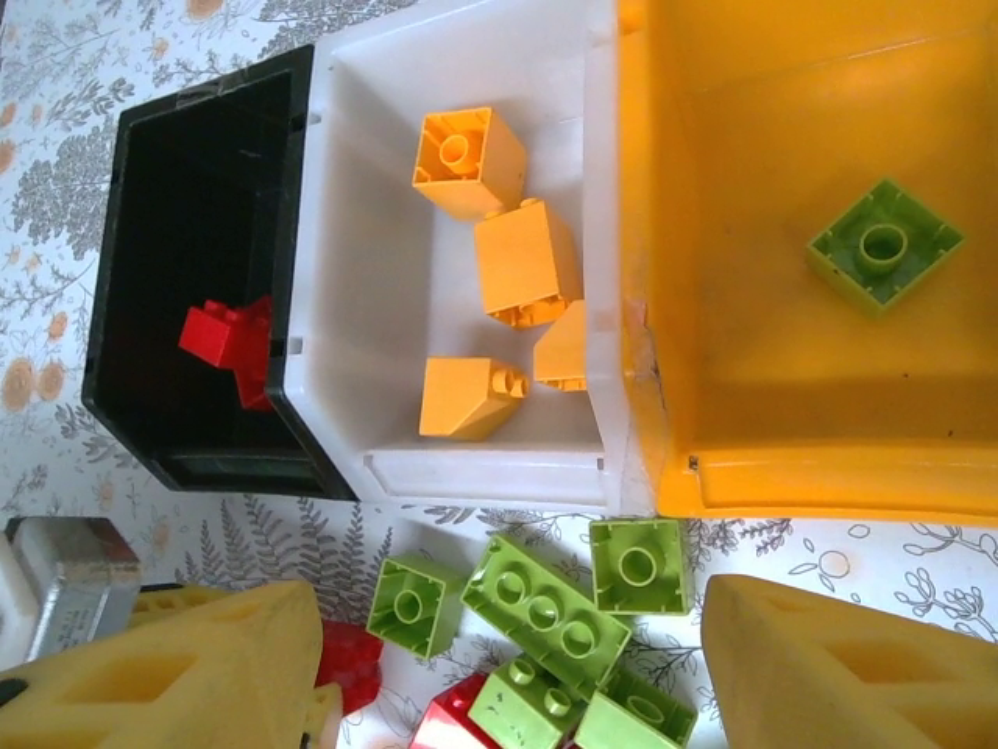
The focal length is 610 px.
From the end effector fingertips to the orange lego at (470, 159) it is 8 in.
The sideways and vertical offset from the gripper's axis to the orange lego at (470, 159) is 1 in to the left and 2 in up.
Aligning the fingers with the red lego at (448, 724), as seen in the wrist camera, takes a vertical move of 5 in down.
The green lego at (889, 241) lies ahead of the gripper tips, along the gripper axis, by 5 in.
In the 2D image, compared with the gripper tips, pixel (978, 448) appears higher.
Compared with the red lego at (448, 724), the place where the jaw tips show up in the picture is higher.
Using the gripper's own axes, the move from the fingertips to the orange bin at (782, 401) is 4 in to the right, 1 in down and 5 in forward.
